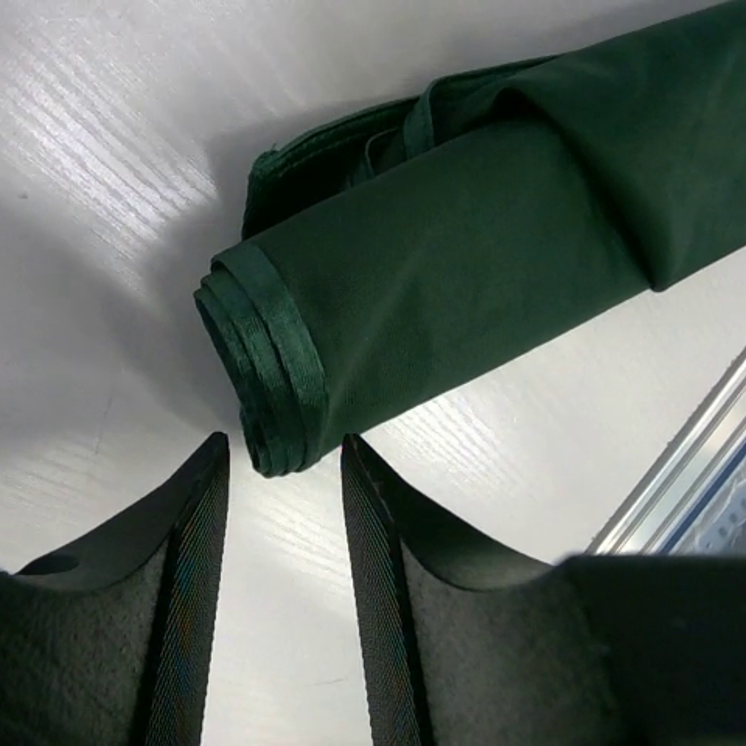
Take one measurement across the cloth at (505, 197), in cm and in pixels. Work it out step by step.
Real span ~ 7.9 cm
Opposite edges: (445, 77), (570, 328)
Span in pixels = sqrt((570 - 445)**2 + (328 - 77)**2) = 280 px
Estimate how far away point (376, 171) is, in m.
0.151
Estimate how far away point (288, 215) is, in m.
0.151
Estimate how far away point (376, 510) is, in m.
0.098
